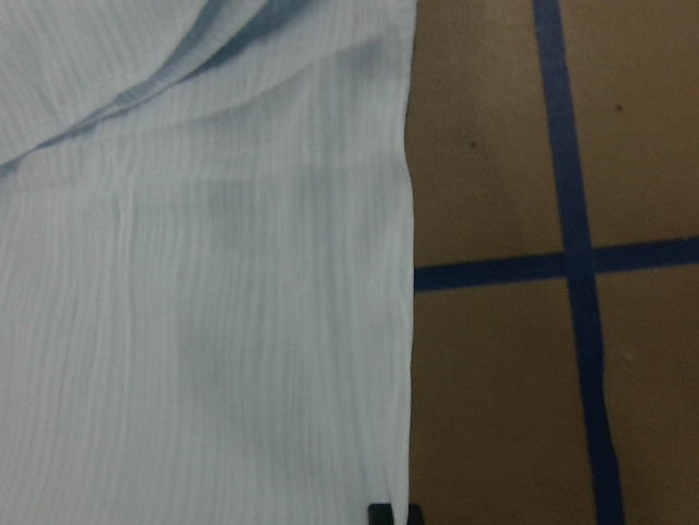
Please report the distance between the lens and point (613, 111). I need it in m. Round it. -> 0.19 metres
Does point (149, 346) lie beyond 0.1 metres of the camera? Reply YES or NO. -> YES
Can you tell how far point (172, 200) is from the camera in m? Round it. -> 0.21 metres
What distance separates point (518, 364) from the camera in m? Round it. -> 0.19 metres
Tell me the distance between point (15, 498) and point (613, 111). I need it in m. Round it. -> 0.30 metres
